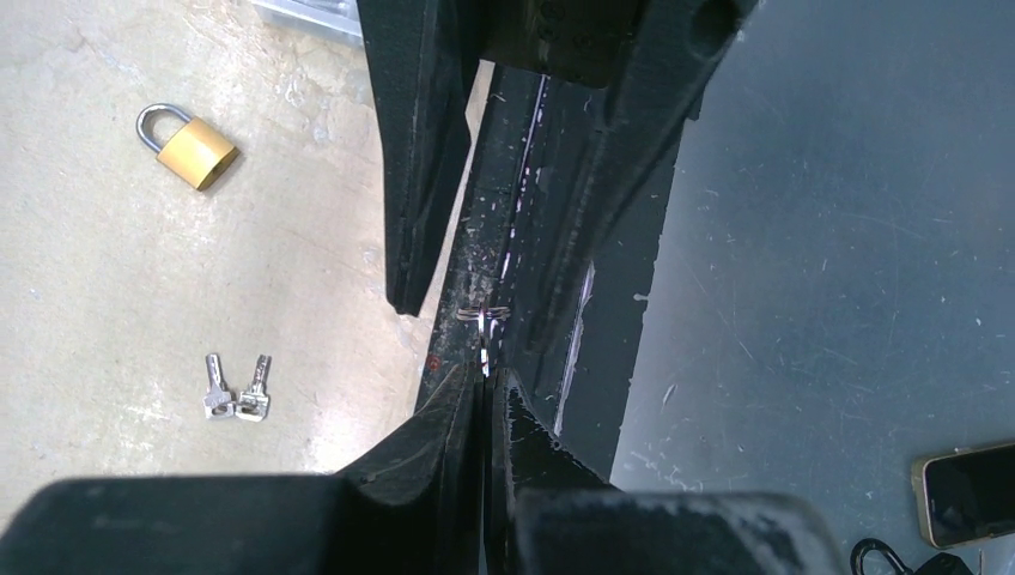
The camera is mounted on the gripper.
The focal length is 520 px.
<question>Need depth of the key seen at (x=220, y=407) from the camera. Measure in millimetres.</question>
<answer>325 mm</answer>
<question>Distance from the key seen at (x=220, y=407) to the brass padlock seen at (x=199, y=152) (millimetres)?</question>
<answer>161 mm</answer>
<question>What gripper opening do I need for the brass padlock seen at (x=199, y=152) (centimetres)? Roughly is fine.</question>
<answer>3 cm</answer>
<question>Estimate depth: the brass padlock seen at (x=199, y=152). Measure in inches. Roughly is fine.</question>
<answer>12 in</answer>
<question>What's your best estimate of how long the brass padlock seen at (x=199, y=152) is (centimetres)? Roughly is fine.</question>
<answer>6 cm</answer>
